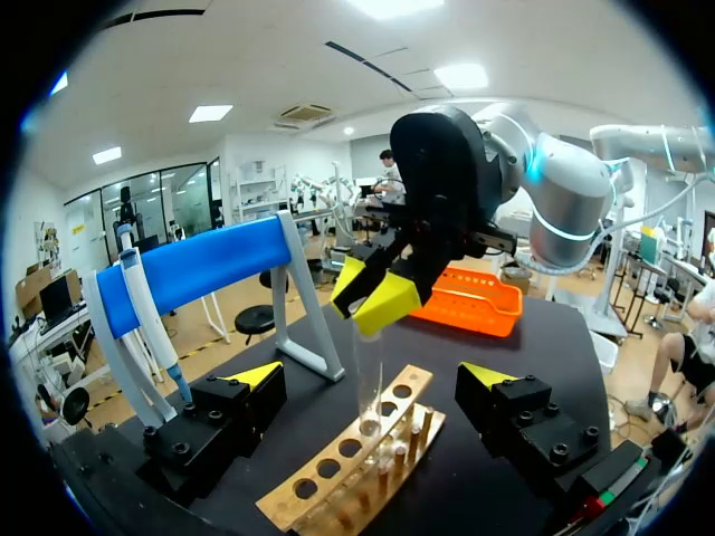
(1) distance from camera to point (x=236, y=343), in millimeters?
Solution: 1681 millimeters, roughly.
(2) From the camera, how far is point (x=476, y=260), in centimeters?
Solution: Close to 327.3 centimeters.
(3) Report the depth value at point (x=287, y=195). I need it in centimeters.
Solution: Looks like 486.3 centimeters.
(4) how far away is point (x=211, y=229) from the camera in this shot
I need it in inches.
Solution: 189.2 inches or so.
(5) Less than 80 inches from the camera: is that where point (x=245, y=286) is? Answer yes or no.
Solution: No
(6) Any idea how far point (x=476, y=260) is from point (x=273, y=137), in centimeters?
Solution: Close to 478.1 centimeters.
